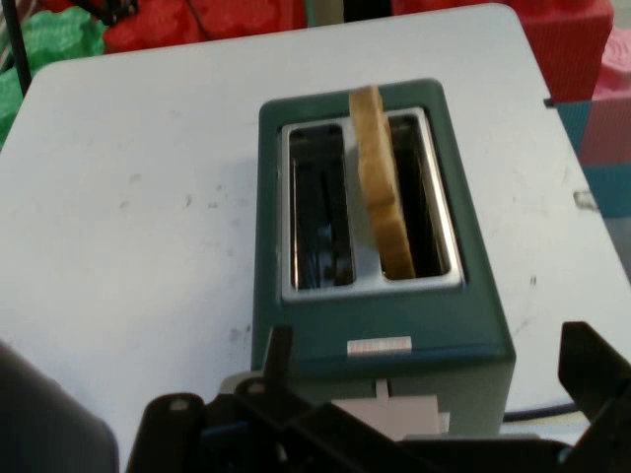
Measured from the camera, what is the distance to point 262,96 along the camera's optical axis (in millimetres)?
694

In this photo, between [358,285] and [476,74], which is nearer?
[358,285]

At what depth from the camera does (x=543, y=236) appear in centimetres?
51.2

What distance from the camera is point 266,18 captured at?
2.985ft

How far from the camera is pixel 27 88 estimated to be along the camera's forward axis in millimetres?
834

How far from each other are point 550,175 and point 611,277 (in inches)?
4.63

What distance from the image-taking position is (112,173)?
2.125ft

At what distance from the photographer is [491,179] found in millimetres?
560

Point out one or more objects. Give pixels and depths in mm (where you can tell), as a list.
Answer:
- toaster (296, 325)
- toast (380, 197): 306 mm

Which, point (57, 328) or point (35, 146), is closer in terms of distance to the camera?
point (57, 328)

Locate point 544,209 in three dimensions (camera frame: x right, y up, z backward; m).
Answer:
(0.201, 0.023, -0.530)

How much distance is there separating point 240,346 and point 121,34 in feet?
2.126

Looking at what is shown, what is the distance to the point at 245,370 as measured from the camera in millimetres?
477

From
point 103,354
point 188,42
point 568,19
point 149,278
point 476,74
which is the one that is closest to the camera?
point 103,354

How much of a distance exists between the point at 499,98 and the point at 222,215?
313mm

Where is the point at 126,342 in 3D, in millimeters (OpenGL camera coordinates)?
(-161, -91, -509)

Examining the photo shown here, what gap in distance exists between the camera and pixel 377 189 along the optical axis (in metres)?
0.304

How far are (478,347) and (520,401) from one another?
0.565ft
